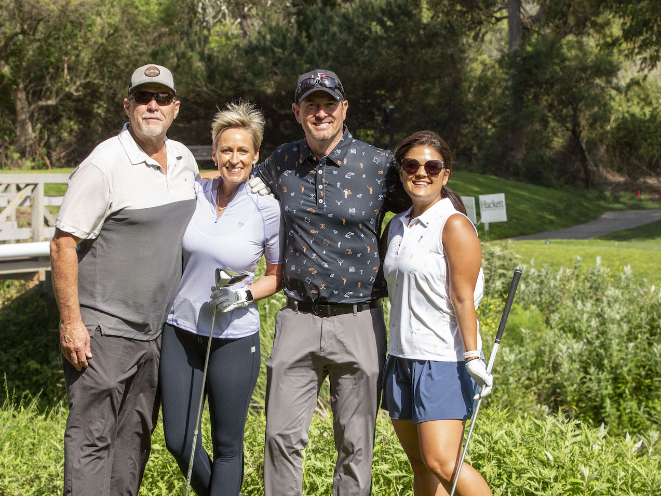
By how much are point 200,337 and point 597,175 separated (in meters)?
41.3

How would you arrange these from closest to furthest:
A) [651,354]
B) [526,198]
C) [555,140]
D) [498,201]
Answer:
[651,354] < [498,201] < [526,198] < [555,140]

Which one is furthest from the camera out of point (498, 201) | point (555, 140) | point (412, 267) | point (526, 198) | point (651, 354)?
point (555, 140)

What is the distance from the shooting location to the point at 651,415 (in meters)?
12.3

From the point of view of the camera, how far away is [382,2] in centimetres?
3960

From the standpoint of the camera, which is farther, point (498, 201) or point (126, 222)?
point (498, 201)

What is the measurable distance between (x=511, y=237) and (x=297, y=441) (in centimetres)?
2340

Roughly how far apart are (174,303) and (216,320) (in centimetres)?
20

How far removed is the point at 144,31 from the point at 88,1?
2.50 metres

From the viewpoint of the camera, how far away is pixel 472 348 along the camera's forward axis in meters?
4.63

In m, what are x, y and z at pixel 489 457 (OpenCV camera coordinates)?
(1.11, 1.47, 8.12)

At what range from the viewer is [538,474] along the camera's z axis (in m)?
7.39

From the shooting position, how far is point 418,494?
197 inches

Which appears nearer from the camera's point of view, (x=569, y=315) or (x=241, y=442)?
(x=241, y=442)

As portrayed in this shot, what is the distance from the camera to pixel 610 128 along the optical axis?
4568 centimetres

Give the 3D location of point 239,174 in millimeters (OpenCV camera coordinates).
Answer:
(-387, -313, 4926)

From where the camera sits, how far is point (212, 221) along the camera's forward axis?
16.4 feet

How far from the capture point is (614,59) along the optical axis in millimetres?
46086

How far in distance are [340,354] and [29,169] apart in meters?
32.8

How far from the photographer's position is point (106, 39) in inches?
1521

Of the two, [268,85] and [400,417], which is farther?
[268,85]

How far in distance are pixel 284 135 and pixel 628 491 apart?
104ft

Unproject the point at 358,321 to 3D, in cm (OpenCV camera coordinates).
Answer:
(12, 31, 492)
